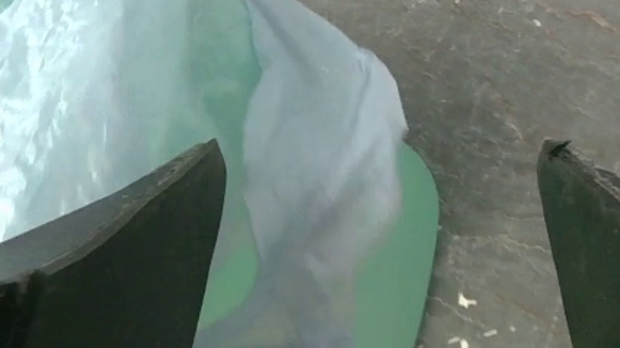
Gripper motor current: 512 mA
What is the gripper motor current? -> The gripper motor current is 512 mA.
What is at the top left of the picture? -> Shiny, translucent plastic
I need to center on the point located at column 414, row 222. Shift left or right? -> right
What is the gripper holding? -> The gripper doesn't appear to be holding anything; its jaws are open.
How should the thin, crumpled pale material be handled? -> Pinch a fold gently and lift slowly
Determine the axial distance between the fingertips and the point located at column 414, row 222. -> 0.091 m
